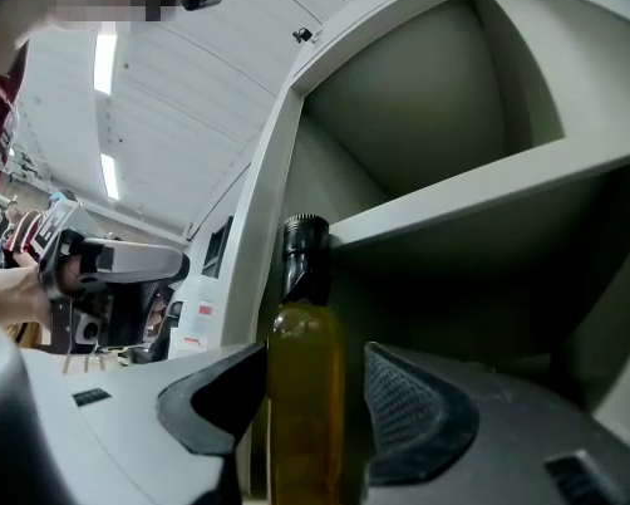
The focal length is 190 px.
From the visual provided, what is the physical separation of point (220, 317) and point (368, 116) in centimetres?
33.2

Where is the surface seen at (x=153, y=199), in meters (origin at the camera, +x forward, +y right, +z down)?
(2.951, -3.162, -1.043)

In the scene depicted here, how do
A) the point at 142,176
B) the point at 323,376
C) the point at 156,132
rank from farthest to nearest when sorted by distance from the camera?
the point at 142,176 → the point at 156,132 → the point at 323,376

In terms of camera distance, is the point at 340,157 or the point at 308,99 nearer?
the point at 308,99

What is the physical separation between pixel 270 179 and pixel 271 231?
0.049 m

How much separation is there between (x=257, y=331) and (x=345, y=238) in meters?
0.088

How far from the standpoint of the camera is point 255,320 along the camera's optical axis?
0.117 metres

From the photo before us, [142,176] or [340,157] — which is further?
[142,176]

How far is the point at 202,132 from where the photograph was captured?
70.48 inches

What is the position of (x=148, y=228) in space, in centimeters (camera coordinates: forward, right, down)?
(340.4, -373.9, -54.3)

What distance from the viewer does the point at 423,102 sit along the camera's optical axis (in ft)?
0.723

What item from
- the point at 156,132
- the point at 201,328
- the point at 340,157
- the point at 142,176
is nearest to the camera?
the point at 340,157

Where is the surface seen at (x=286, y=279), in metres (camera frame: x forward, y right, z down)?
(0.101, -0.015, 0.015)

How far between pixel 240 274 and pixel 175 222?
16.374 feet

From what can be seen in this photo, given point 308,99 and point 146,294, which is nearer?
point 146,294

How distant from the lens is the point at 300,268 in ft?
0.333

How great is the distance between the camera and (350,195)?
302 millimetres

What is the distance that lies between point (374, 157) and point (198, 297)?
1.338 metres

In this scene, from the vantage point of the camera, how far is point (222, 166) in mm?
2338

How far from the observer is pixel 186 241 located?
3.973 meters

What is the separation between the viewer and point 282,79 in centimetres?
131.4

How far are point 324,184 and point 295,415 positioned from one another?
9.86 inches

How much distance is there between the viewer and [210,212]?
3041 millimetres
